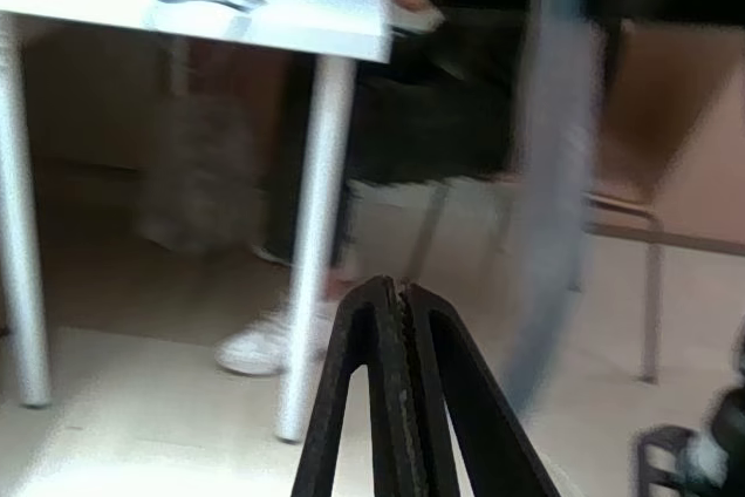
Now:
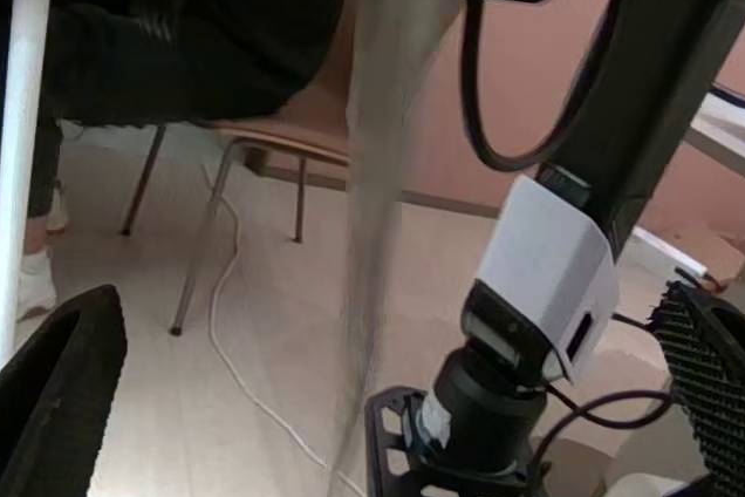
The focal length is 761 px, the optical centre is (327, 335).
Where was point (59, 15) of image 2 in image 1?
[359, 90]
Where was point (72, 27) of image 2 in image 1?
[366, 99]
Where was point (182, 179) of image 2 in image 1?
[463, 232]
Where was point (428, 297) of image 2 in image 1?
[724, 348]
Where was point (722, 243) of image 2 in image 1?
out of view
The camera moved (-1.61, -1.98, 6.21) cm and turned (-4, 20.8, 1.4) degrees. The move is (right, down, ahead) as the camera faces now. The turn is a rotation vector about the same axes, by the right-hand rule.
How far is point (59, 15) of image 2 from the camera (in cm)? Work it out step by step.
Same point in image 1: (359, 90)
Lens distortion: small
With the camera's turn undone = (359, 90) rotated by (4, -20.8, -1.4) degrees = (63, 17)
Disparity in x = 63 - 59 = 4 px, too small to triangulate
Estimated depth ≈ 116.0 cm
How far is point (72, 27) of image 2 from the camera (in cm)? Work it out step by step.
Same point in image 1: (366, 99)
Lens distortion: small
With the camera's turn undone = (366, 99) rotated by (4, -20.8, -1.4) degrees = (72, 28)
Disparity in y = 28 - 27 = 1 px, too small to triangulate
Estimated depth ≈ 117.5 cm
